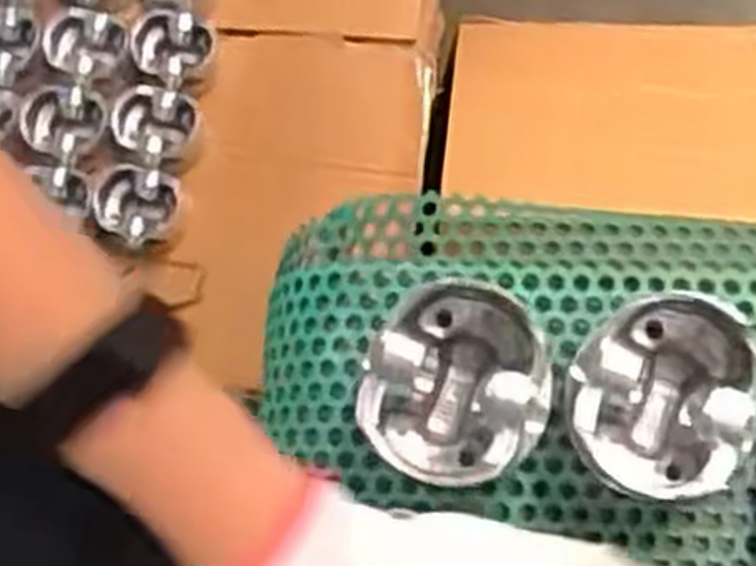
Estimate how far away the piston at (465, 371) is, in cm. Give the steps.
Opposite edges: (452, 279), (452, 489)
Actual size ≈ 9.2 cm
Size in the image = 489 − 279 = 210 px
Focal length ≈ 1220 px
Depth = focal length × actual size / size in the image = 1220 × 9.2 / 210 = 53.4 cm
